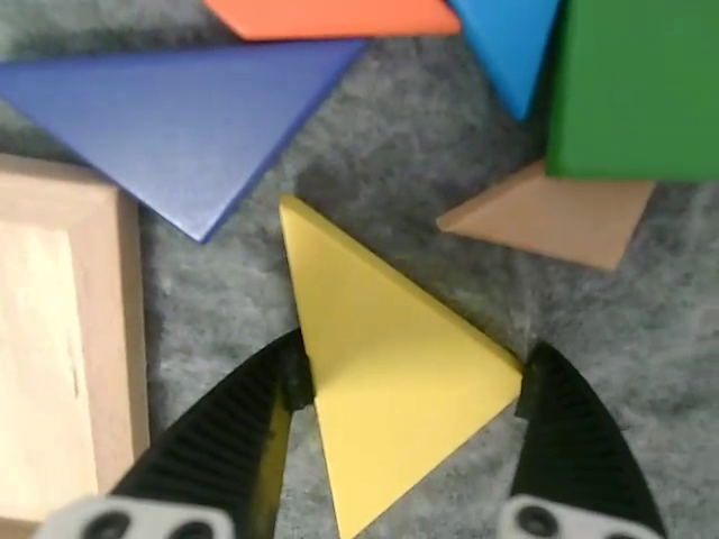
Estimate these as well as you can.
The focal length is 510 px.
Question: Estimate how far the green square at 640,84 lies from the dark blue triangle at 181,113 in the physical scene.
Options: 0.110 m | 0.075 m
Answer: 0.075 m

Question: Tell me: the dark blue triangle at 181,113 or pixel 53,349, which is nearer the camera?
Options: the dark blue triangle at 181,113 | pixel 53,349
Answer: the dark blue triangle at 181,113

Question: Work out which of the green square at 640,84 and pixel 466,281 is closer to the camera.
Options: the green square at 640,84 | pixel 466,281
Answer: the green square at 640,84

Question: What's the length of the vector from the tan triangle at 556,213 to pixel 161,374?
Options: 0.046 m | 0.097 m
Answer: 0.097 m

